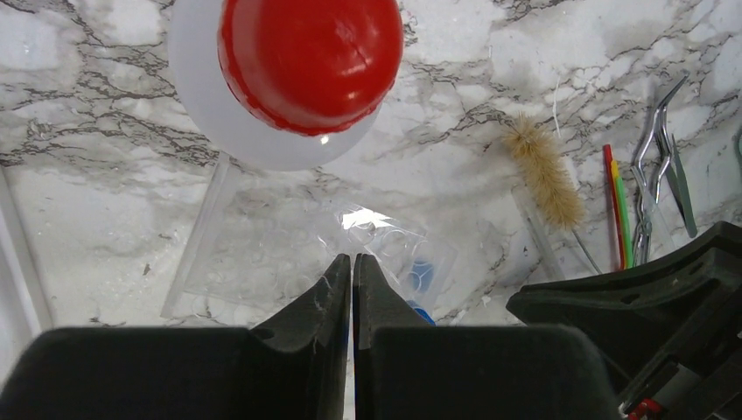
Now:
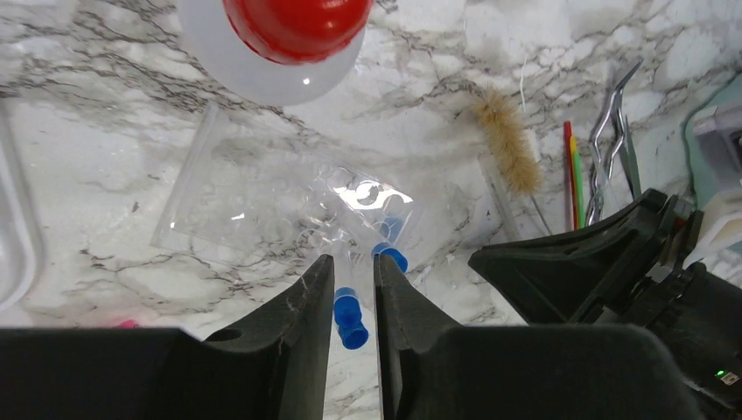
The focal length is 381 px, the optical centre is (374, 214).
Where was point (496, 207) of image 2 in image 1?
[533, 242]
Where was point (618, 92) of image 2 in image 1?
[661, 109]
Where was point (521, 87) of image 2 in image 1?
[554, 112]
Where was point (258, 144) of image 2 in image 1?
[274, 194]
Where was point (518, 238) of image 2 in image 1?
[560, 275]
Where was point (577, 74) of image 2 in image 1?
[615, 94]
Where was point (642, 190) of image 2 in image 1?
[696, 214]
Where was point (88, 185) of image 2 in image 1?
[97, 249]
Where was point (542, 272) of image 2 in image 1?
[594, 320]
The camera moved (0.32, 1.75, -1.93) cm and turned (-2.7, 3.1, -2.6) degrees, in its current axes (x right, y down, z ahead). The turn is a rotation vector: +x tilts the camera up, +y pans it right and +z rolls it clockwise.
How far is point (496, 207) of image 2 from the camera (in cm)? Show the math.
Same point in image 1: (533, 242)
Lens distortion: small
Corrected for the turn = (533, 242) rotated by (2.7, -3.1, 2.6) degrees = (508, 230)
Shift in y = 230 - 207 = 23 px
Pixels from centre = 230 - 214 = 16 px
Depth = (focal length * move down - pixels from centre * move ahead) / shift = (381 * 1.75 - 16 * (-1.93)) / 23 = (666.75 - (-30.88)) / 23 = 697.63 / 23 = 30.3 cm
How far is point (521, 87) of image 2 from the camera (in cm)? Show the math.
Same point in image 1: (554, 112)
Lens distortion: small
Corrected for the turn = (554, 112) rotated by (2.7, -3.1, 2.6) degrees = (536, 103)
Shift in y = 103 - 87 = 16 px
Pixels from centre = 103 - 214 = -111 px
Depth = (focal length * move down - pixels from centre * move ahead) / shift = (381 * 1.75 - (-111) * (-1.93)) / 16 = (666.75 - 214.23) / 16 = 452.52 / 16 = 28.3 cm
